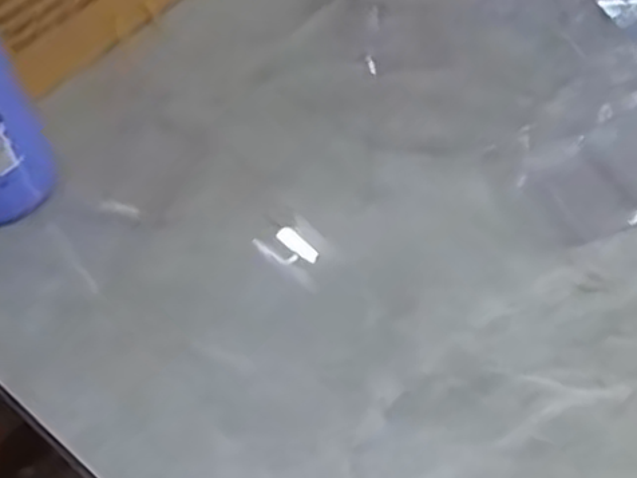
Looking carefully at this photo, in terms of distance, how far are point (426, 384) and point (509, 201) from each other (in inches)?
5.18

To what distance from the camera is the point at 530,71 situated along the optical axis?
1.866 ft

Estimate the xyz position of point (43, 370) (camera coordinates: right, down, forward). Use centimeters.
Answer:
(-14.1, 7.0, 47.9)

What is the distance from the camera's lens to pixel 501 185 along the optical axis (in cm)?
51.7

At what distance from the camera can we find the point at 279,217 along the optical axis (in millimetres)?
519

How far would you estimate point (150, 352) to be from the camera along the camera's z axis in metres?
0.476

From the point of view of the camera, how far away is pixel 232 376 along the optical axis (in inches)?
18.05

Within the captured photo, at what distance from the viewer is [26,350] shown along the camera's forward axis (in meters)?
0.485

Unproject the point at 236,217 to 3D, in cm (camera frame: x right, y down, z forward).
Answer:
(-4.5, -1.1, 52.2)

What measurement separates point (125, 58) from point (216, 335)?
240 mm

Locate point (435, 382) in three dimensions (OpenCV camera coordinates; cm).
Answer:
(6.0, 7.3, 43.9)

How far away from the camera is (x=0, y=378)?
0.480 metres

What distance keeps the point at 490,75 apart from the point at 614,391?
238 millimetres

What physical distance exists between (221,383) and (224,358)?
1.5 centimetres

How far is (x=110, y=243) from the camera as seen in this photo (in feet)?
1.710

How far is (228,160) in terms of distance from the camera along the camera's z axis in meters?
0.548

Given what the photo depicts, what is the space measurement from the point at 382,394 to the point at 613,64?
0.270 m
